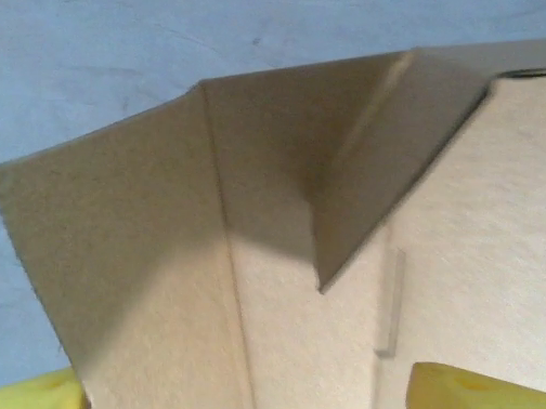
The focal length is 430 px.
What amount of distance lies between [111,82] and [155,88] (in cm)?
3.9

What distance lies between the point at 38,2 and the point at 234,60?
20.3cm

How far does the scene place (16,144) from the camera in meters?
0.325

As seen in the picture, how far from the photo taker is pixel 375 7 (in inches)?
13.64

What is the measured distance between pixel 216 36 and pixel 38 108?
0.507 feet

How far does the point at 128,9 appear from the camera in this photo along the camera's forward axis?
0.372 meters

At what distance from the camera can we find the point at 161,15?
364 millimetres

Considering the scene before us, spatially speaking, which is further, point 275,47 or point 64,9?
point 64,9

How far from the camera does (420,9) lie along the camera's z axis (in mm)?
341

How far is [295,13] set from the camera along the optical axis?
35.1 cm

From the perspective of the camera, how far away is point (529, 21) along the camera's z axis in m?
0.328

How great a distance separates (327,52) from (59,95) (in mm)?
216

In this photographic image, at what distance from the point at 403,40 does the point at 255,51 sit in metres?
0.113

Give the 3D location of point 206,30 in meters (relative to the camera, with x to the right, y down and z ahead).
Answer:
(-0.055, -0.142, 0.353)

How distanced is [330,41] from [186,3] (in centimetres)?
13.0

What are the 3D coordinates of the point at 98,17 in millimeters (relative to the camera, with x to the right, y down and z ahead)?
(-152, -163, 371)

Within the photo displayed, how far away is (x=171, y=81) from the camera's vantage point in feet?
1.098

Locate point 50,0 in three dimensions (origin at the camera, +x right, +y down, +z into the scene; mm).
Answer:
(-202, -186, 386)

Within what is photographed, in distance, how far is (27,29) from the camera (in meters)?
0.374
